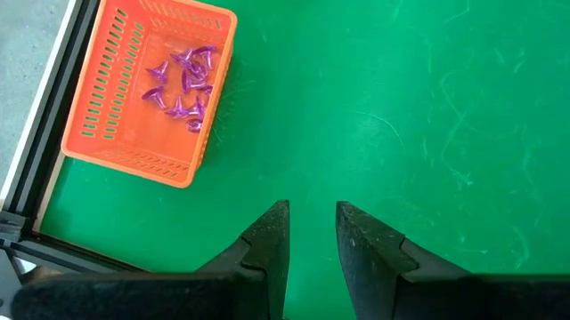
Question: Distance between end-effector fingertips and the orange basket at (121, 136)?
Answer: ~0.255 m.

